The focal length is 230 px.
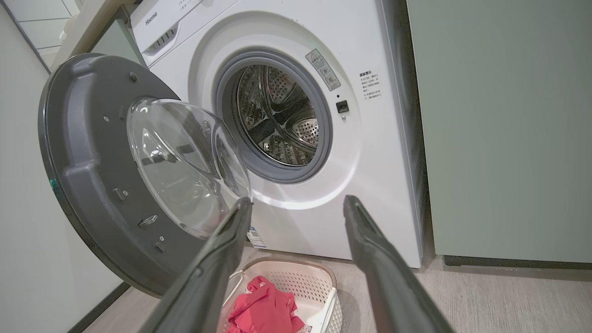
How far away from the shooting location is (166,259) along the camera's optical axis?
0.291 metres

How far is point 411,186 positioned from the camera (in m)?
0.476

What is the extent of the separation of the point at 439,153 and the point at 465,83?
12.8cm

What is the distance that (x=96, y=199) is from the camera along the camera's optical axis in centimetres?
23.6

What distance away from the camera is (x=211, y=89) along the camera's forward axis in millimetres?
584

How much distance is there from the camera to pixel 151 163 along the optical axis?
0.327 m

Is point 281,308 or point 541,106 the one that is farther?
point 281,308

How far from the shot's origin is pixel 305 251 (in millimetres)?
759

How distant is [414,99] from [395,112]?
0.200 ft

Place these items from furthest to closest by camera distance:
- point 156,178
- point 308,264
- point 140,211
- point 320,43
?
point 308,264, point 320,43, point 156,178, point 140,211

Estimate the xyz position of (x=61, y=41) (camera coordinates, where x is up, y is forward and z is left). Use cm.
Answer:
(52.5, 88.4, 98.1)

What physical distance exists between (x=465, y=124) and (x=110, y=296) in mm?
1436

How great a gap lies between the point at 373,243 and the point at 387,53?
380 millimetres

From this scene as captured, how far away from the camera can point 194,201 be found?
380 millimetres

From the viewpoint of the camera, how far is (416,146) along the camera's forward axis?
1.538 feet

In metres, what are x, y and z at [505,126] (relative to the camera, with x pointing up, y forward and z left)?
(0.064, 0.349, -0.336)

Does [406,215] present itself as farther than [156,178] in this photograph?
Yes

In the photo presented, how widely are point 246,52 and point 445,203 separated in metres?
0.527

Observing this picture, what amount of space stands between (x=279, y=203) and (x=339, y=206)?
192mm

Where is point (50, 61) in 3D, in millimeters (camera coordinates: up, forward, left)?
(426, 853, 990)

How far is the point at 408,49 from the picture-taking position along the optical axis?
1.212 ft

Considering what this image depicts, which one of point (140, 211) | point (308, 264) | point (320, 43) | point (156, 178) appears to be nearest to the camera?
point (140, 211)

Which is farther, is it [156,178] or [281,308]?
[281,308]
